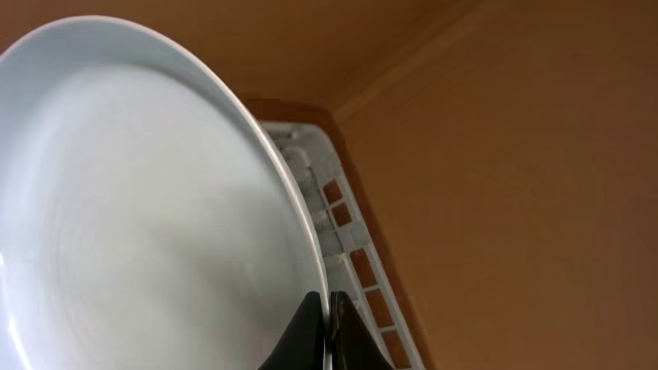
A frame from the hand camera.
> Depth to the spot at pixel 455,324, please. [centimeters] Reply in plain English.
Close to 55.0 cm.
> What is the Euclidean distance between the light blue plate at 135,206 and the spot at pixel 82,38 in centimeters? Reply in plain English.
The distance is about 6.3 cm.
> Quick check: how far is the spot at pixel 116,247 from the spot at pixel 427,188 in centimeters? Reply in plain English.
That's roughly 49.4 cm.
